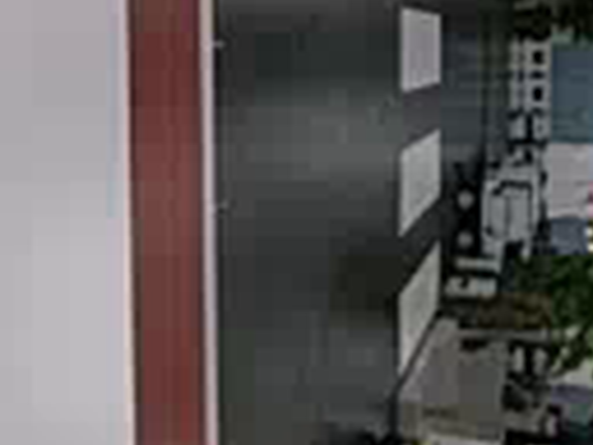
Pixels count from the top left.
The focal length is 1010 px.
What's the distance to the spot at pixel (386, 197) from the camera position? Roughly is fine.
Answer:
Approx. 6.3 m.
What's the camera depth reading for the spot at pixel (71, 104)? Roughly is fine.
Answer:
Approx. 0.5 m.
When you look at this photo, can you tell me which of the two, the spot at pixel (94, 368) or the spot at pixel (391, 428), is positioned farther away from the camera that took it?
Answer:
The spot at pixel (391, 428).
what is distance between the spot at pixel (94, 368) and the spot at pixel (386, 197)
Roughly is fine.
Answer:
Approx. 5.7 m.
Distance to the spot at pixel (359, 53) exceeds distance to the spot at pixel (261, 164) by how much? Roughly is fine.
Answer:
Approx. 1.6 m.
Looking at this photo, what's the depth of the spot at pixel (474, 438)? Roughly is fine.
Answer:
Approx. 6.2 m.
